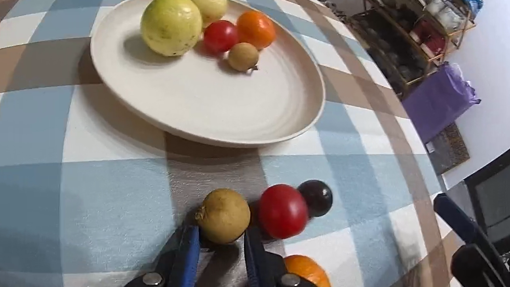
**Question:** Is it wrong to say that the pale yellow fruit at column 172, row 20 sits left of the orange at column 299, row 265 from the camera's point of view?
**Answer:** no

**Question:** Which of the orange at column 299, row 265 or the small yellow-brown fruit at column 223, row 217 has the larger y coordinate if y increases upward in the image?
**Answer:** the small yellow-brown fruit

**Question:** In Hebrew reading order, which of the orange at column 299, row 265 or the pale yellow fruit at column 172, row 20 would be read first?
**Answer:** the orange

